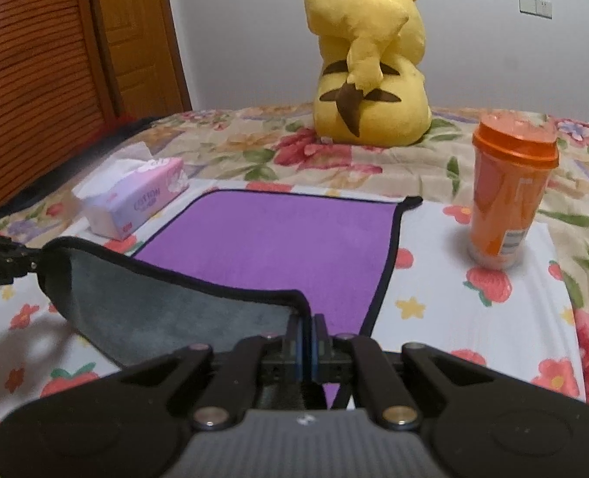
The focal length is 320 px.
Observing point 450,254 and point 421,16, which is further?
point 421,16

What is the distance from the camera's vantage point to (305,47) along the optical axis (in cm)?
145.2

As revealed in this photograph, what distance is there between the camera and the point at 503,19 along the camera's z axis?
0.967 m

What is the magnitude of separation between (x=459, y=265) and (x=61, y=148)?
99.5 cm

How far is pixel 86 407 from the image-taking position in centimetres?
5.0

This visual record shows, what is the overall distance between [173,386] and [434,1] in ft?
5.391

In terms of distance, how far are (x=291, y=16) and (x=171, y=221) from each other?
1.472m

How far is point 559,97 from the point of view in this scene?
40.92 inches

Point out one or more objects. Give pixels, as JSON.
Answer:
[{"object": "wardrobe", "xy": [23, 70]}]

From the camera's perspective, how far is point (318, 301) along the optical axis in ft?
0.888

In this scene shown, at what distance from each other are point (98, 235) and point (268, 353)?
445 millimetres

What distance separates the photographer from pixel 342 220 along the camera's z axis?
14.45 inches

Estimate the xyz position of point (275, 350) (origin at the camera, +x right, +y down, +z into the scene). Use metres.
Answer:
(-0.006, 0.035, 0.098)

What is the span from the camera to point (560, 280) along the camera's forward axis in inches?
9.40

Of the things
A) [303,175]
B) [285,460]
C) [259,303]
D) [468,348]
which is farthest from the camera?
[303,175]

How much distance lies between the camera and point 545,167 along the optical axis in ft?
0.629

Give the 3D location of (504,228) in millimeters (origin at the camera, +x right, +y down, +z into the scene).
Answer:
(186, -10, 242)

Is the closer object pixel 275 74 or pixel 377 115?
pixel 377 115
